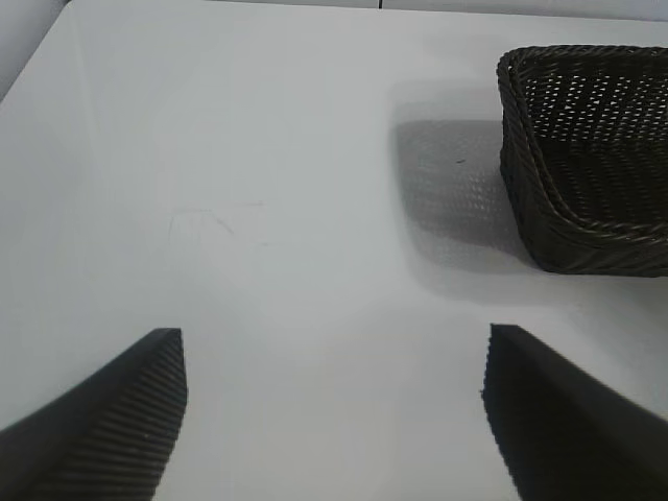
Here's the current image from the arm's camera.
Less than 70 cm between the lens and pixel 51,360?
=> Yes.
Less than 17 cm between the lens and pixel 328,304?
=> No.
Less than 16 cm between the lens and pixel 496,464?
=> No.
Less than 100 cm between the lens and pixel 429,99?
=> Yes.
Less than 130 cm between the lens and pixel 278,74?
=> Yes.
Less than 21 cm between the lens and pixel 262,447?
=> No.
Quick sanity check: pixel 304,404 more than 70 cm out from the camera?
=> No.
